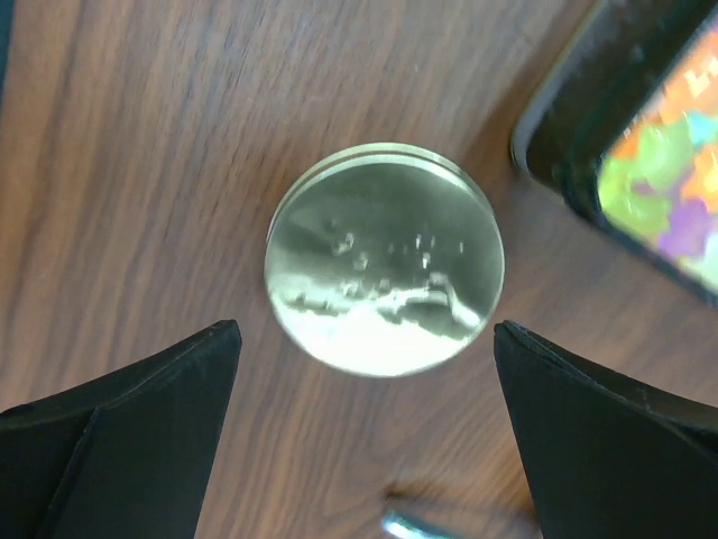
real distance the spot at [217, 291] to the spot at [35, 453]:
110 millimetres
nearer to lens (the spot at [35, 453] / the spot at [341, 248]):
the spot at [35, 453]
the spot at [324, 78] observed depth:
136 millimetres
